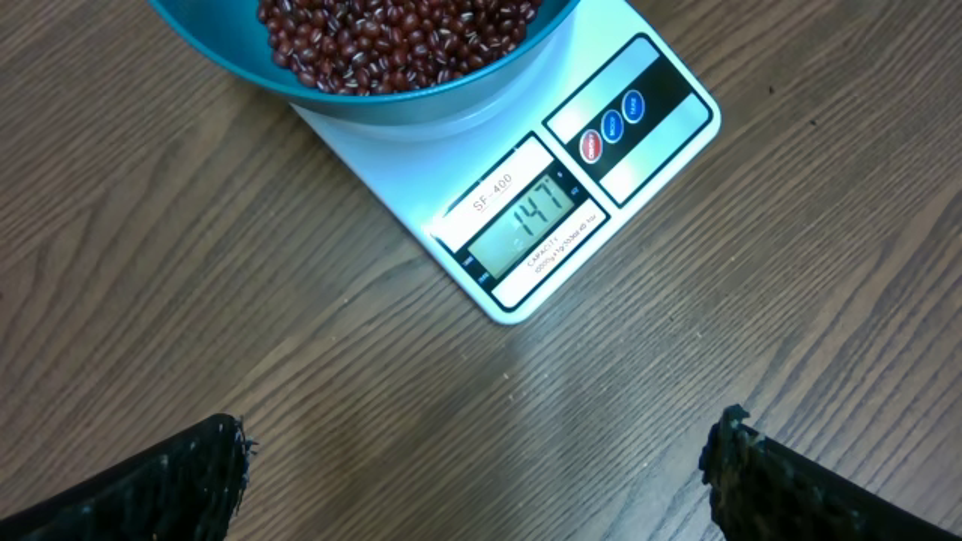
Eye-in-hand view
[INFO] white scale visible: True.
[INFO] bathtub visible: False.
